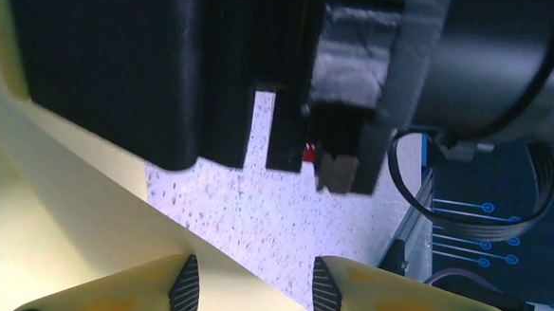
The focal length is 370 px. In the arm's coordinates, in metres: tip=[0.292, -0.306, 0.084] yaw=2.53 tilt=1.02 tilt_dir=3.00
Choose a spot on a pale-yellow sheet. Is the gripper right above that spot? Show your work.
Pale-yellow sheet: pixel (61, 225)
Where the gripper would land: (96, 224)
Gap right in the picture ~ -0.011 m
Gap up in the picture ~ 0.002 m
Picture right, in the arm's axes = (cos(yaw), sin(yaw)) = (cos(2.53), sin(2.53)) = (-0.819, 0.574)
Picture up, in the arm's axes = (-sin(yaw), cos(yaw)) = (-0.574, -0.819)
Move = gap right * picture right + gap up * picture up = -0.011 * (-0.819, 0.574) + 0.002 * (-0.574, -0.819) = (0.008, -0.008) m
Goal = tip + move = (0.292, -0.306) + (0.008, -0.008) = (0.300, -0.314) m
Length of the move = sqrt(0.008**2 + (-0.008)**2) = 0.011 m
Lined up (within 0.02 m)? 0.011 < 0.02, so yes
